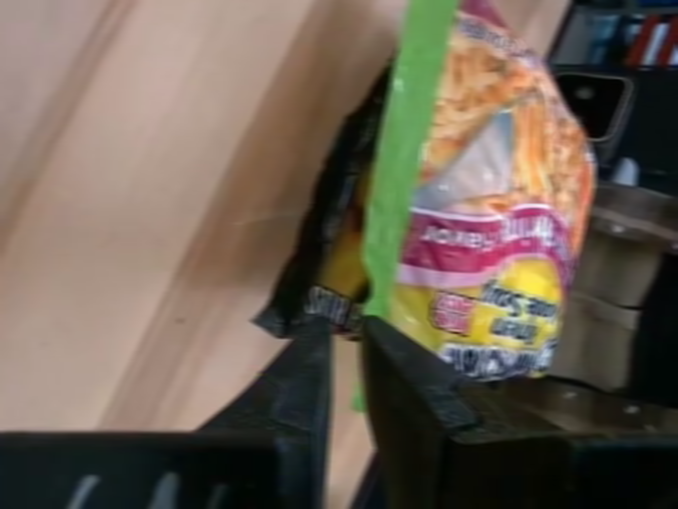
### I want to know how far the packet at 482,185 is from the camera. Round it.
0.13 metres

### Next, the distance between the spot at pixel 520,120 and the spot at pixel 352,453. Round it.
0.18 metres

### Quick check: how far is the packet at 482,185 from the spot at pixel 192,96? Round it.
0.08 metres

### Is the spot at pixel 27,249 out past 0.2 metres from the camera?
nope

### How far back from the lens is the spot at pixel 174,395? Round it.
0.13 metres

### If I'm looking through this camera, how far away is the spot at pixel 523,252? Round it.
0.15 metres

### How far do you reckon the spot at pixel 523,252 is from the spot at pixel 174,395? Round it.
0.12 metres

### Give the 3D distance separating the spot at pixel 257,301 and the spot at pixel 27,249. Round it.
0.07 metres

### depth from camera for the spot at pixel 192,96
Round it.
0.11 metres

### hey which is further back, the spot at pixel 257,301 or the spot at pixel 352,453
the spot at pixel 352,453

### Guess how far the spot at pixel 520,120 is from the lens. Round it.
0.14 metres

